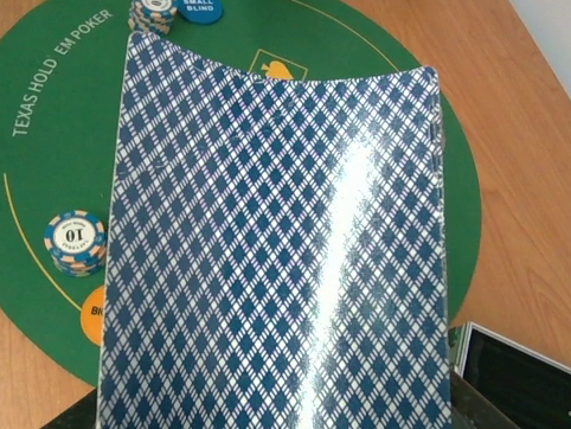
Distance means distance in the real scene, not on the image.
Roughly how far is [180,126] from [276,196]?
20 millimetres

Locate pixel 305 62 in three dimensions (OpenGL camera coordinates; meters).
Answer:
(0.021, 0.164, -0.500)

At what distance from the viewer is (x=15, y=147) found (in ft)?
1.231

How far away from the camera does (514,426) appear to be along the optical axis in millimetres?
64

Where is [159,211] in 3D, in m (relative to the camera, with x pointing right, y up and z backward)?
(-0.019, 0.000, -0.072)

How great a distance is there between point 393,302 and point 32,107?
0.408 meters

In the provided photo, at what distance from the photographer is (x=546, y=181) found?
51.8 centimetres

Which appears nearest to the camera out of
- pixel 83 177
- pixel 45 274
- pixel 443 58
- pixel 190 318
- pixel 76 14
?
pixel 190 318

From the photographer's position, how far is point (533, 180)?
514mm

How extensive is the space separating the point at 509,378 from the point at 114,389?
0.400 meters

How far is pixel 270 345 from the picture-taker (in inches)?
2.88

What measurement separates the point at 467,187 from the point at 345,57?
19.6 cm

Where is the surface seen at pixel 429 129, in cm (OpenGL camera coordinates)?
(2.6, 1.5, -8.4)

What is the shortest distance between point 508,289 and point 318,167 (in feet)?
1.383

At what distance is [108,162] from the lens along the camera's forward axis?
39.0 centimetres

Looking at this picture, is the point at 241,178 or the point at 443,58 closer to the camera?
the point at 241,178

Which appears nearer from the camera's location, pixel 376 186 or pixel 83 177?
pixel 376 186

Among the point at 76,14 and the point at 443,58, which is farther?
the point at 443,58

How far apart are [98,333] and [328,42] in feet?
1.265

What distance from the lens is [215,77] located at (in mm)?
83

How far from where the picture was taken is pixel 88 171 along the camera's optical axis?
382mm

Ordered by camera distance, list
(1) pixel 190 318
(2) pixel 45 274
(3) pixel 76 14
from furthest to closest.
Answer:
(3) pixel 76 14 > (2) pixel 45 274 > (1) pixel 190 318

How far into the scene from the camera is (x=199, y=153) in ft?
0.256
